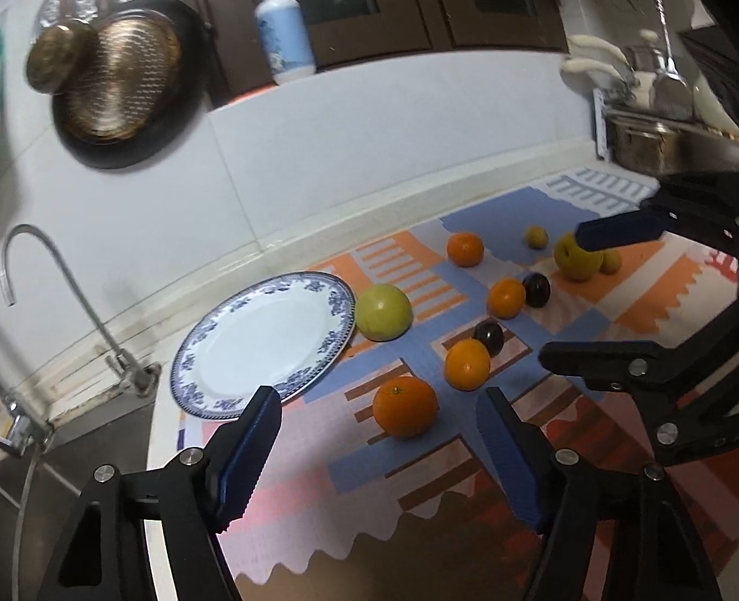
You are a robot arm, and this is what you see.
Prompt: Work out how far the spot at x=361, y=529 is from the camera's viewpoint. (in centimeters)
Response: 15.7 centimeters

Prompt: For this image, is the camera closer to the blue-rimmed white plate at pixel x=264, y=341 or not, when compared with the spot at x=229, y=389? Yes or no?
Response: No

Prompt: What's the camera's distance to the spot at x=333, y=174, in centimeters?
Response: 42.1 centimeters

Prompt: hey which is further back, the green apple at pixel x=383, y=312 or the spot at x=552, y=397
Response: The green apple at pixel x=383, y=312

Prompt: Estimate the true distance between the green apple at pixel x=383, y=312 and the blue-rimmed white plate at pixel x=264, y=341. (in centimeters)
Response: 14.1 centimeters

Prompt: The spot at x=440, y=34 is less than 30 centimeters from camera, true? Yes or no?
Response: No

